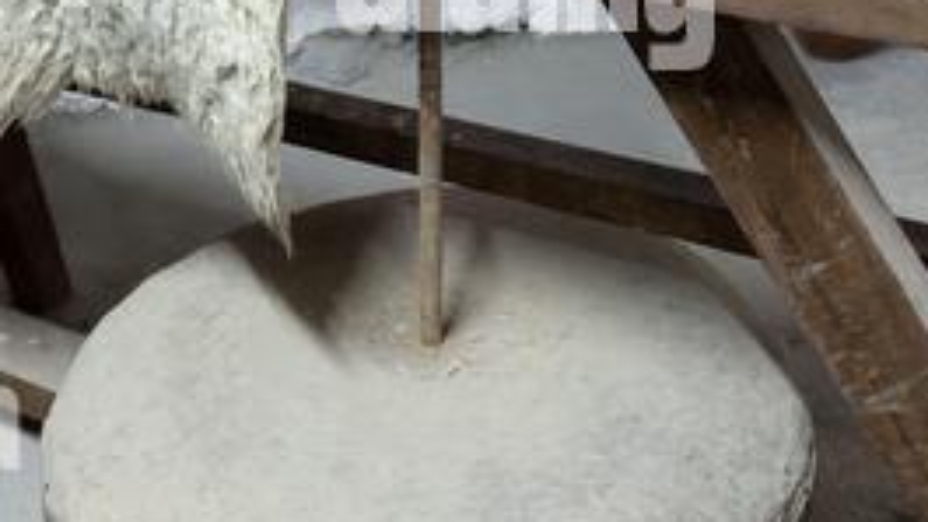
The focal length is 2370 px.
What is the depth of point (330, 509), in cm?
222.8
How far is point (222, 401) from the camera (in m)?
2.376
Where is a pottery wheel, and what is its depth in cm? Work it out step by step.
Location: (425, 481)
Edge pixels: (47, 488), (810, 481)
Apparent span = sqrt((810 - 47)^2 + (488 - 481)^2) = 763 px
Physical span: about 73.0 cm
Depth = focal length * physical span / apparent span = 2370 * 73.0 / 763 = 226.7 cm
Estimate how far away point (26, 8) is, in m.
2.491
